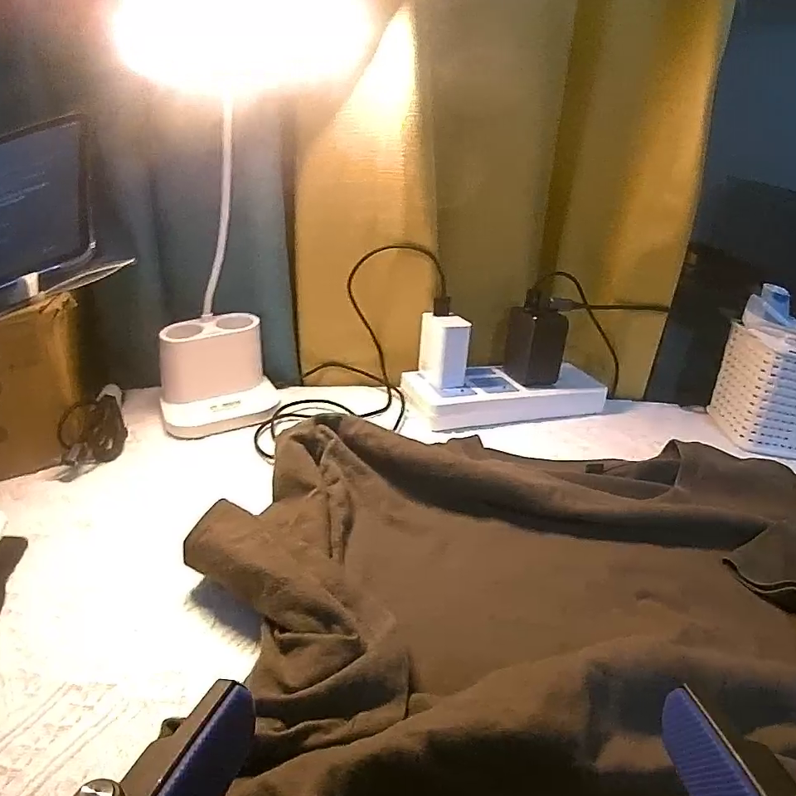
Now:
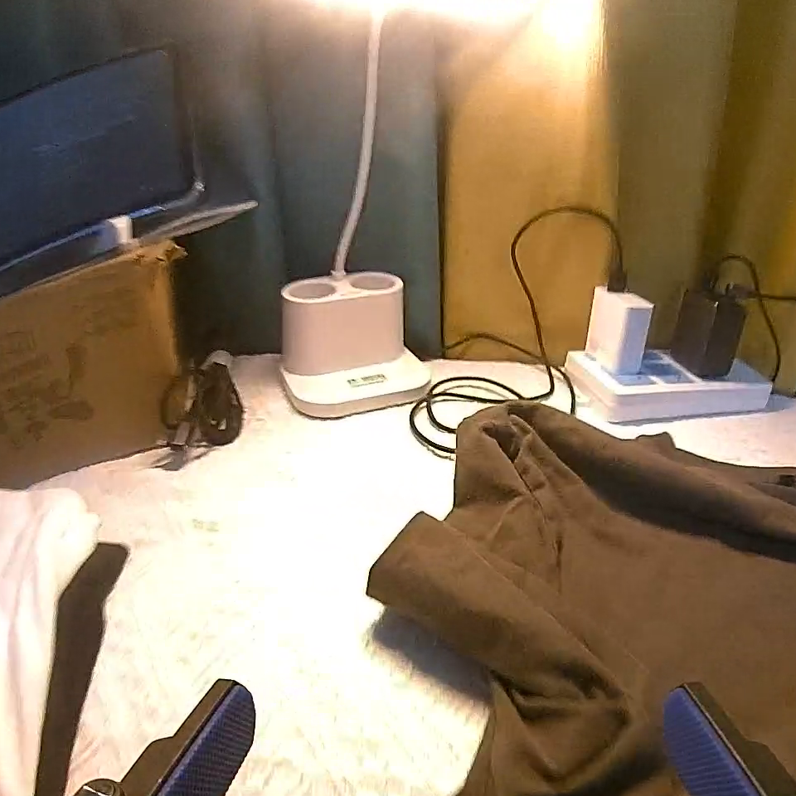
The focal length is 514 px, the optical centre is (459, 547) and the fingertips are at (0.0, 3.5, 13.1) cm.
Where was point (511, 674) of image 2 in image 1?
[273, 616]
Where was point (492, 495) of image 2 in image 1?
[297, 490]
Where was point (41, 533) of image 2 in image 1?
out of view
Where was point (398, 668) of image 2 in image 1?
[204, 620]
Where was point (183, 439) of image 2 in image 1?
[75, 457]
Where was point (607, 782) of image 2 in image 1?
[328, 693]
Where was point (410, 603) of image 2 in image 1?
[210, 568]
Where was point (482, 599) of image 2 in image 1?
[251, 558]
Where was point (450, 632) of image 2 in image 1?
[236, 588]
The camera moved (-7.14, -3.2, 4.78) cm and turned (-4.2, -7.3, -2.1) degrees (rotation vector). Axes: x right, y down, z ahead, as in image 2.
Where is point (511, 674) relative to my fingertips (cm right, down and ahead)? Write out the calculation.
Same point in image 1: (273, 616)
Lens distortion: too large to triangulate
Depth: about 17.1 cm
Right of the camera: about 1.8 cm
Down from the camera: about 4.4 cm
From the fingertips = (right, down, depth) - fingertips = (1.8, 4.4, 17.1) - (0.0, 3.5, 13.1) = (1.8, 0.9, 4.0) cm
Is that point where the fingertips would close? no
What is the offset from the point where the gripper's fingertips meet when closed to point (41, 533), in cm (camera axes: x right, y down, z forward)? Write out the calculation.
Same point in image 1: out of view, so can't triangulate
Depth: about 17.4 cm
Right of the camera: about -18.8 cm
Down from the camera: about -0.6 cm
From the fingertips = (right, down, depth) - fingertips = (-18.8, -0.6, 17.4) - (0.0, 3.5, 13.1) = (-18.8, -4.1, 4.3) cm
Is that point where the fingertips would close? no
